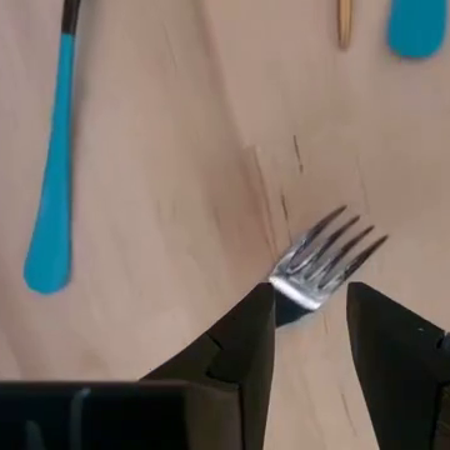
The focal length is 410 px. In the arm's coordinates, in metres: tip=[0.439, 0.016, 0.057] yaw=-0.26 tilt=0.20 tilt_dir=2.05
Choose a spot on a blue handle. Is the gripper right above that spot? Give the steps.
Blue handle: at (46, 270)
Going straight down, the gripper lands at: (325, 243)
Offset right in the picture ~ -0.124 m
Offset up in the picture ~ -0.016 m
Picture right, in the arm's axes = (cos(yaw), sin(yaw)) = (cos(-0.26), sin(-0.26)) = (0.966, -0.257)
Picture up, in the arm's axes = (-sin(yaw), cos(yaw)) = (0.257, 0.966)
Move = offset right * picture right + offset up * picture up = -0.124 * (0.966, -0.257) + (-0.016) * (0.257, 0.966) = (-0.124, 0.016) m
Target = tip + move = (0.439, 0.016) + (-0.124, 0.016) = (0.315, 0.032) m
Distance to move = sqrt((-0.124)**2 + 0.016**2) = 0.125 m
Lined up (within 0.02 m)? 0.125 >= 0.02, so no
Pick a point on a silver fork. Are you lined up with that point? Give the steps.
Silver fork: at (310, 274)
Going straight down, the gripper lands at: (325, 243)
Offset right in the picture ~ -0.006 m
Offset up in the picture ~ -0.013 m
Picture right, in the arm's axes = (cos(yaw), sin(yaw)) = (cos(-0.26), sin(-0.26)) = (0.966, -0.257)
Picture up, in the arm's axes = (-sin(yaw), cos(yaw)) = (0.257, 0.966)
Move = offset right * picture right + offset up * picture up = -0.006 * (0.966, -0.257) + (-0.013) * (0.257, 0.966) = (-0.009, -0.011) m
Target = tip + move = (0.439, 0.016) + (-0.009, -0.011) = (0.430, 0.005) m
Distance to move = sqrt((-0.009)**2 + (-0.011)**2) = 0.014 m
Lined up (within 0.02 m)? 0.014 < 0.02, so yes
